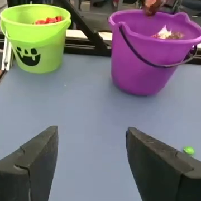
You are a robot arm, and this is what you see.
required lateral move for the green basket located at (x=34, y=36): Left.
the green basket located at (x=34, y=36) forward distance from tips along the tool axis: 27.1 centimetres.
